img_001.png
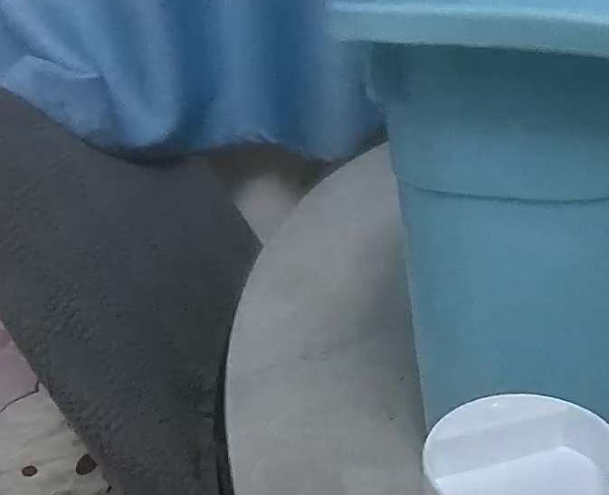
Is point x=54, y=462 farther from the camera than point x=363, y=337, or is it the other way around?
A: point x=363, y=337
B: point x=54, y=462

B

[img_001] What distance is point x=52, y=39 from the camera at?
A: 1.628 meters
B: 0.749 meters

B

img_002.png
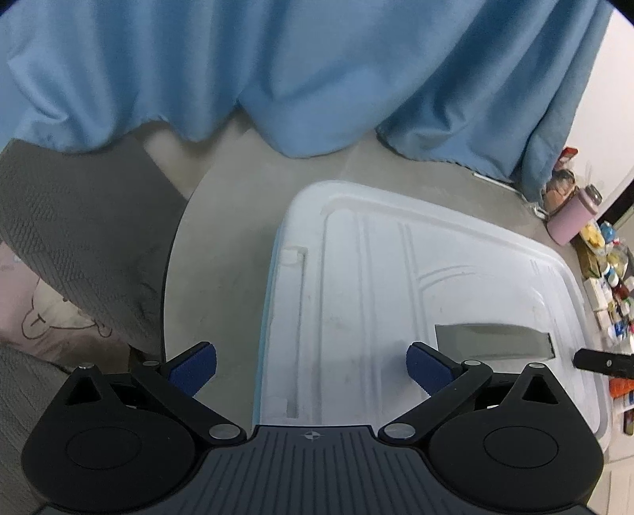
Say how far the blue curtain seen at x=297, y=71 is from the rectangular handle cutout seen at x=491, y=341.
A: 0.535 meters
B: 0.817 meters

A

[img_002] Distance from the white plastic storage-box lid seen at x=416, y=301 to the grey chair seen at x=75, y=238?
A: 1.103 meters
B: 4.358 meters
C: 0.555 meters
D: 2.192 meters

C

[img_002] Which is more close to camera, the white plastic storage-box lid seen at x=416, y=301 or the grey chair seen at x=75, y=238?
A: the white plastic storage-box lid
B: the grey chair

A

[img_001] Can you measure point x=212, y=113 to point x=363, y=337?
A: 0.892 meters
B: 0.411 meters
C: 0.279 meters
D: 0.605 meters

D

